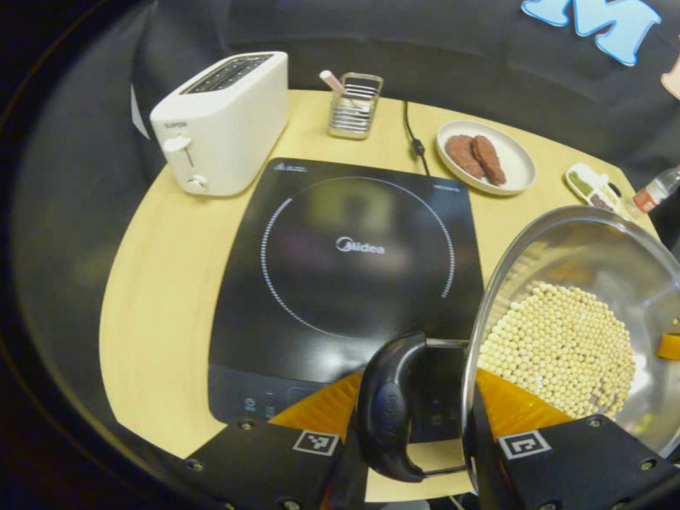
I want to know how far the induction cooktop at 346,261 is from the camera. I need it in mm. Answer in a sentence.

The camera is separated from the induction cooktop at 346,261 by 251 mm.

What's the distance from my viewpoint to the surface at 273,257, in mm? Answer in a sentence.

The surface at 273,257 appears at a camera distance of 253 mm.

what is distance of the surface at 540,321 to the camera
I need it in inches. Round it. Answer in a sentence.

In this image, the depth of the surface at 540,321 is roughly 7 in.

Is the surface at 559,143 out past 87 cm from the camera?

no

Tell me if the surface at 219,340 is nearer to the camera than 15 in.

yes

